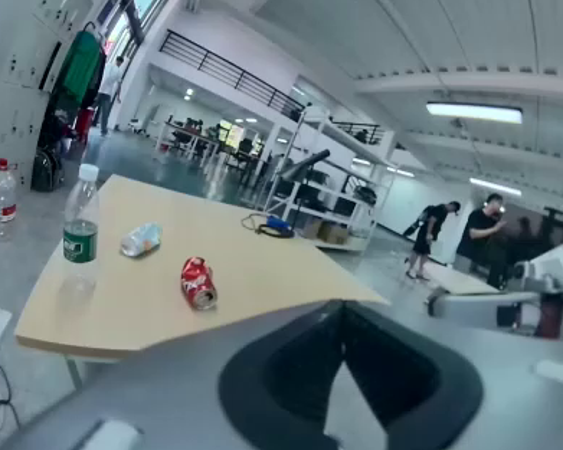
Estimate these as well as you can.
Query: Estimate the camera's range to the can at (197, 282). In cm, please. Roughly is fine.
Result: about 46 centimeters
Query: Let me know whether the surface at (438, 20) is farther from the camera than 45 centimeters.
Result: yes
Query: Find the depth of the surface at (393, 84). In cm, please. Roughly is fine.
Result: about 221 centimeters
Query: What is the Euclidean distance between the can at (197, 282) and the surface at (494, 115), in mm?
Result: about 2707 millimeters
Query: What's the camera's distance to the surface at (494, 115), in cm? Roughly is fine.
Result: about 133 centimeters
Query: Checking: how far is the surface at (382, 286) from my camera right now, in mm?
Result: about 2661 millimeters
